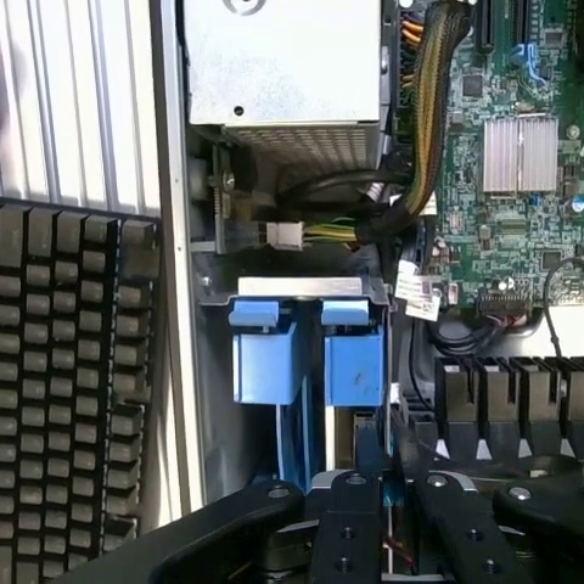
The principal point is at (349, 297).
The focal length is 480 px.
Assuming the axes x right, y down, z forward, what is the location of the finned silver heatsink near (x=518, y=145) in inches relative to the camera?
4.0, -3.6, 11.3
